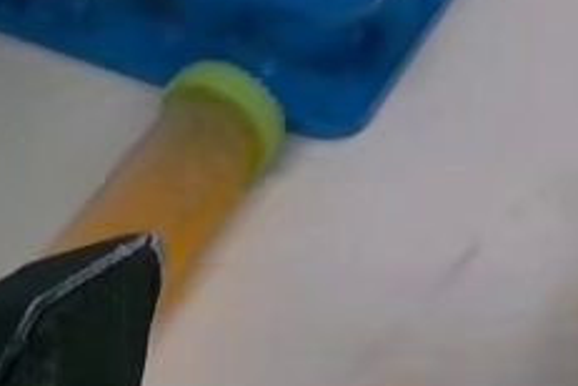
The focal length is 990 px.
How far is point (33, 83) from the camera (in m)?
0.31
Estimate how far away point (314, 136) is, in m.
0.31
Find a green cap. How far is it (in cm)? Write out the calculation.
Location: (211, 78)
Edges: (188, 66), (280, 147)
Span in pixels = sqrt((280 - 188)**2 + (147 - 66)**2) = 123 px
True span ~ 3.5 cm
Distance = focal length * true span / span in pixels = 990 * 3.5 / 123 = 28.2 cm
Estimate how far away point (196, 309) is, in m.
0.26
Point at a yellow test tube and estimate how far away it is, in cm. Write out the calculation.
Location: (188, 171)
Edges: (131, 149), (226, 218)
Span in pixels = sqrt((226 - 131)**2 + (218 - 149)**2) = 117 px
True span ~ 3.2 cm
Distance = focal length * true span / span in pixels = 990 * 3.2 / 117 = 27.1 cm
